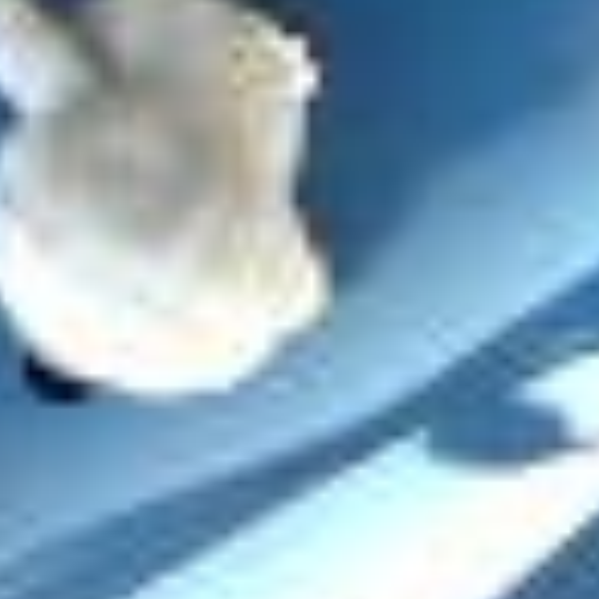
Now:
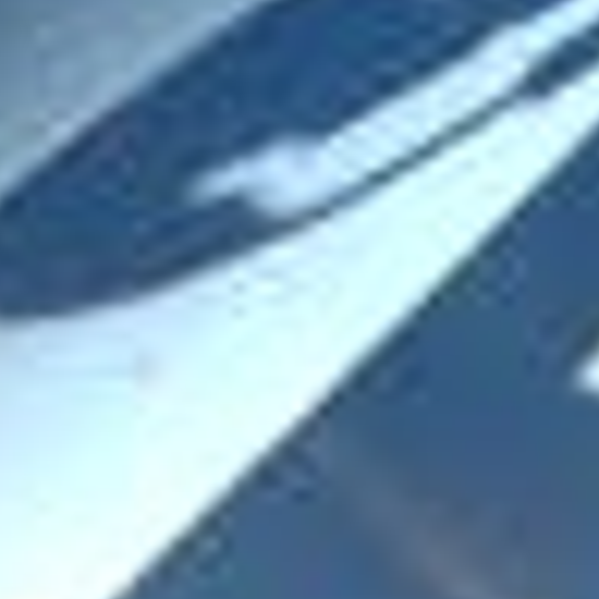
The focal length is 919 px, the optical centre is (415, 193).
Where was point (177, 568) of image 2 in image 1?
out of view
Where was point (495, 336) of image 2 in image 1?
out of view
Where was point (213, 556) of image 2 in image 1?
out of view
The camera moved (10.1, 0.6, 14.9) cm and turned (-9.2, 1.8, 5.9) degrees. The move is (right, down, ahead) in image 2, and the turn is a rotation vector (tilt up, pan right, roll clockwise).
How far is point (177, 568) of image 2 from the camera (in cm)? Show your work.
In image 1: out of view, so can't triangulate
Depth ≈ 24.3 cm
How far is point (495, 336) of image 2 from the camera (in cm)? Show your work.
In image 1: out of view, so can't triangulate
Depth ≈ 27.9 cm
